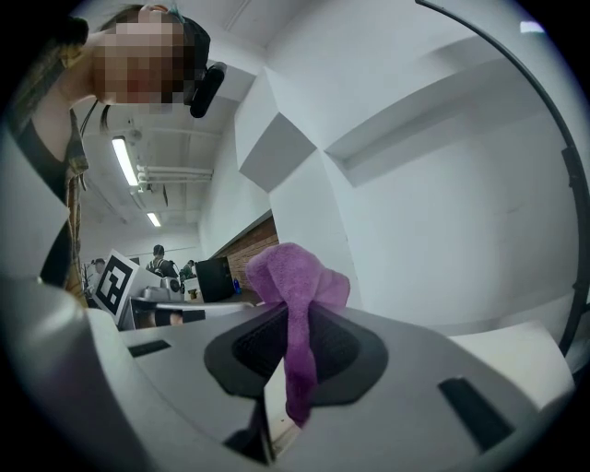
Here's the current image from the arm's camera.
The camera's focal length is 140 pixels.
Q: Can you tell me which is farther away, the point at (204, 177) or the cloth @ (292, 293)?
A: The point at (204, 177).
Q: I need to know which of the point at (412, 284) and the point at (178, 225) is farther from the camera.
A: The point at (178, 225).
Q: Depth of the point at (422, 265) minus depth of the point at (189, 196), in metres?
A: -2.88 m.
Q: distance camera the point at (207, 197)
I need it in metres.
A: 2.68 m.
